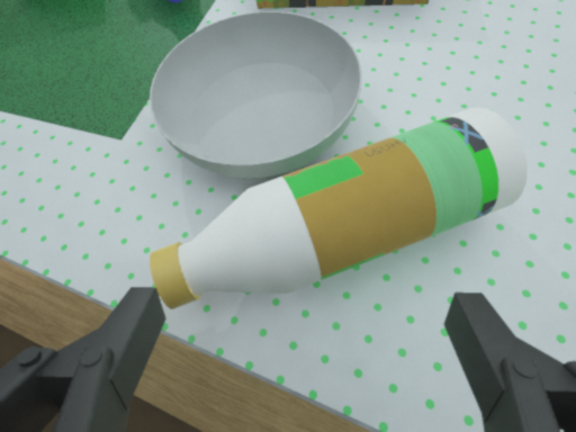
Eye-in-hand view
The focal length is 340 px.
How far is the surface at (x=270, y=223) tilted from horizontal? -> 11°
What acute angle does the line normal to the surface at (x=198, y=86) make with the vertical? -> 41°
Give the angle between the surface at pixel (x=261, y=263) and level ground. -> 49°
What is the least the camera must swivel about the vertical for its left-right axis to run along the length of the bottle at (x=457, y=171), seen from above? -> 21°
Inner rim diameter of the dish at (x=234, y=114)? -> 13.3 cm
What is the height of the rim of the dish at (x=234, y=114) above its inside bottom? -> 3.1 cm
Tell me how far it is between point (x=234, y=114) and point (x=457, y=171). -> 15.8 cm
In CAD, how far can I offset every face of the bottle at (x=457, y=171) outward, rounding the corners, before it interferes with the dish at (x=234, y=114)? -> 1.2 cm
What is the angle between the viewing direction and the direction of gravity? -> 27°
